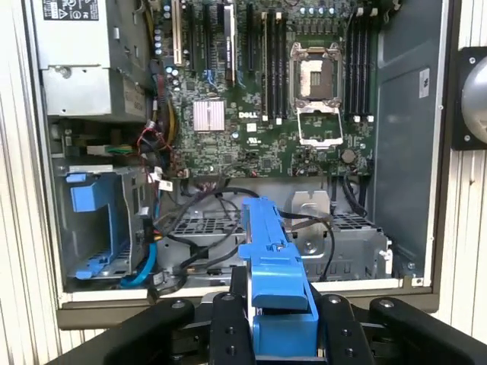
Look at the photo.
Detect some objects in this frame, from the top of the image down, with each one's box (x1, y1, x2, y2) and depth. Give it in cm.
- green motherboard: [156, 0, 377, 177], 44.1 cm
- silver heat sink: [193, 100, 225, 132], 43.6 cm

